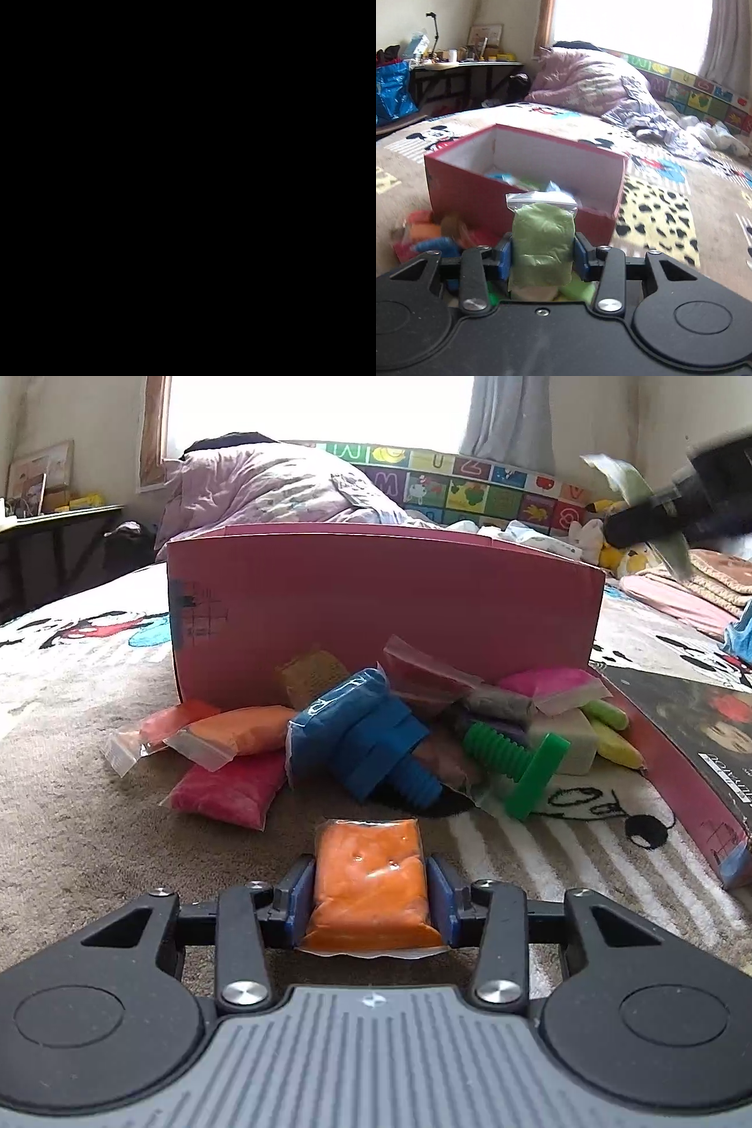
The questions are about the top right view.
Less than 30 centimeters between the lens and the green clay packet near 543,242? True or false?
true
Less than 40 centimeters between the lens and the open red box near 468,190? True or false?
true
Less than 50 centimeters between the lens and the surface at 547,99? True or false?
false
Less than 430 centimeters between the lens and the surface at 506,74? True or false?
true
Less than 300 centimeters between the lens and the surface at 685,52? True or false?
true
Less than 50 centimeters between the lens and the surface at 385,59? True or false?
false
